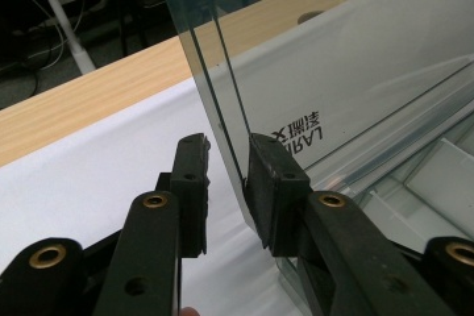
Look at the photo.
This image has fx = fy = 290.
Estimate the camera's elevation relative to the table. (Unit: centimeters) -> ~15.4 centimeters
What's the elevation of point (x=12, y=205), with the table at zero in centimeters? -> ~0.0 centimeters
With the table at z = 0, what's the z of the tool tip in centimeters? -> ~6.3 centimeters
